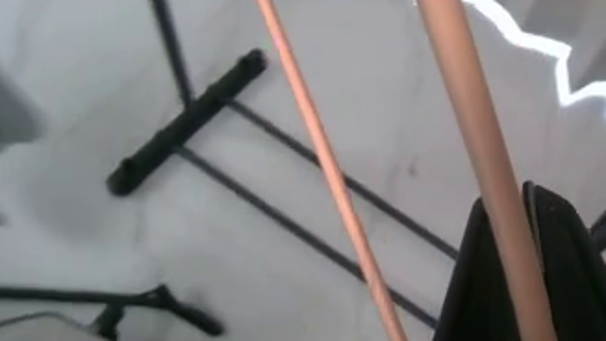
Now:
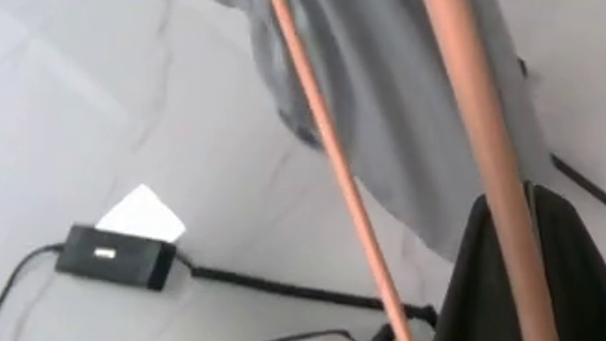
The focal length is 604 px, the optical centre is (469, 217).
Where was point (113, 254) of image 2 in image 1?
out of view
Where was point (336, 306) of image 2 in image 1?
[53, 305]
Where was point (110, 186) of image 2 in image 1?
out of view
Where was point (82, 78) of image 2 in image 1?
out of view
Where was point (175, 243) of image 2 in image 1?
out of view
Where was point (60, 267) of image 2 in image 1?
out of view
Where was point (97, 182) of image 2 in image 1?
out of view
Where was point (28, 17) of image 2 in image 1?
out of view
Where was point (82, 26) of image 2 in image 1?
out of view
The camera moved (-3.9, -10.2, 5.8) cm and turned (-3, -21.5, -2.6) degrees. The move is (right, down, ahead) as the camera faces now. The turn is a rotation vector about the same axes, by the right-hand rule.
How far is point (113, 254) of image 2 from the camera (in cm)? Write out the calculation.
Same point in image 1: out of view, so can't triangulate
Estimated depth ≈ 118.4 cm
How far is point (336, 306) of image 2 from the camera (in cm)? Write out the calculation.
Same point in image 1: (53, 305)
Lens distortion: too large to triangulate
Estimated depth ≈ 115.3 cm
